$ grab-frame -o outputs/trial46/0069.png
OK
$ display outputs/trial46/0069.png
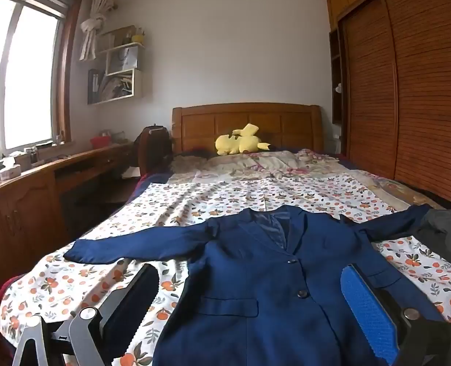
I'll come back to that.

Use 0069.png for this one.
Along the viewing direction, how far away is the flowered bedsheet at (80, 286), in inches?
16.6 in

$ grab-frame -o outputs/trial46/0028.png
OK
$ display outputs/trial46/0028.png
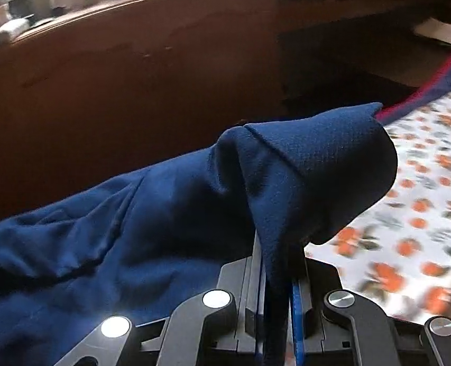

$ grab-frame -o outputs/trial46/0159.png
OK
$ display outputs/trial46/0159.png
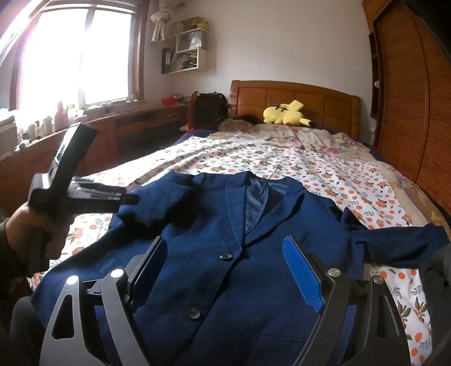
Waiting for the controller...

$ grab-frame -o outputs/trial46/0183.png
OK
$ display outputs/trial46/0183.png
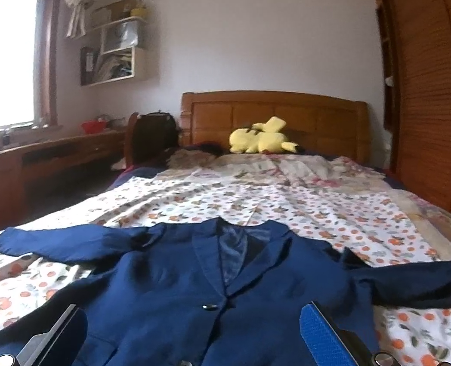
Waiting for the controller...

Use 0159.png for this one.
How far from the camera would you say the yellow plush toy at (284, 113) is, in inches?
58.0 in

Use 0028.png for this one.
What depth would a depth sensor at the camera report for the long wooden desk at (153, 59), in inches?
30.1 in

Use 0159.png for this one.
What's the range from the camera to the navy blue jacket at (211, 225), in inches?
14.2 in

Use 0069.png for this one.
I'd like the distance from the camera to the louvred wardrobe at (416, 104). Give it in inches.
32.7 in

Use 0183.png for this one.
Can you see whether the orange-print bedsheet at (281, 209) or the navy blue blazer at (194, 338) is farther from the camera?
the orange-print bedsheet

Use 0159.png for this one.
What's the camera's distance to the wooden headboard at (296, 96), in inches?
59.0 in

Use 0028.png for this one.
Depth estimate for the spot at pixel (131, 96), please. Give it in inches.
30.8 in

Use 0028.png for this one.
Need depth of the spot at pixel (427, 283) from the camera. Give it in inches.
11.2 in

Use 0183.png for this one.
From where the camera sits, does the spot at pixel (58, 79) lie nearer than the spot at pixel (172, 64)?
yep

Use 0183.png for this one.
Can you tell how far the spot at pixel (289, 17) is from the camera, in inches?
72.7 in

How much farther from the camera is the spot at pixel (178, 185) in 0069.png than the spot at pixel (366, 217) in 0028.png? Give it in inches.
37.2 in

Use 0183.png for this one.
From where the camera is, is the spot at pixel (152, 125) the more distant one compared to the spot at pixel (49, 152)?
yep

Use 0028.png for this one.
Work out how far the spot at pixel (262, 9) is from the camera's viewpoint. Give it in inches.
33.3 in

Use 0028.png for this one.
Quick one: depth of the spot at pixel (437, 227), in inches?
13.6 in

